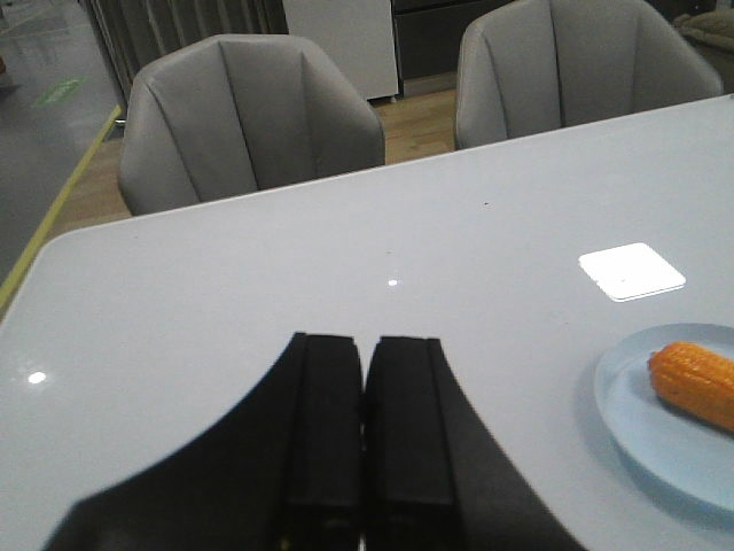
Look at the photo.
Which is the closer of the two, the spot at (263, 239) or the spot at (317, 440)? the spot at (317, 440)
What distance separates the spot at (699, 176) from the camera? 0.728 m
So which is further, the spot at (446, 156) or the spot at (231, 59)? the spot at (231, 59)
